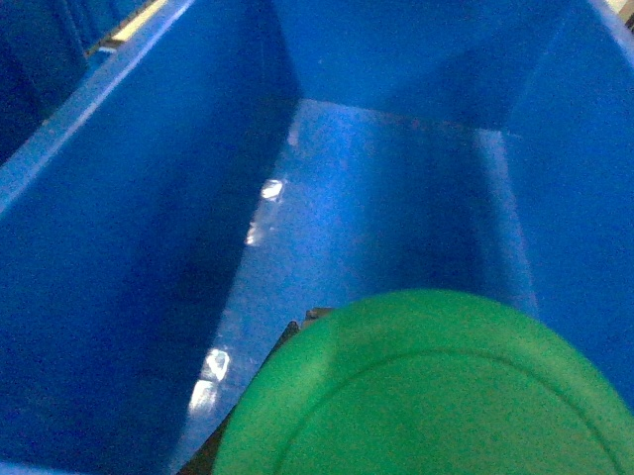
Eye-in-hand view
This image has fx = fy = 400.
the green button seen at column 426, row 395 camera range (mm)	69
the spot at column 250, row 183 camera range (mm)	411
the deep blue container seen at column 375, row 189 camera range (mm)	420
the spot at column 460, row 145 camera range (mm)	472
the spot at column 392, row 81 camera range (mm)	467
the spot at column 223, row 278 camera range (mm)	342
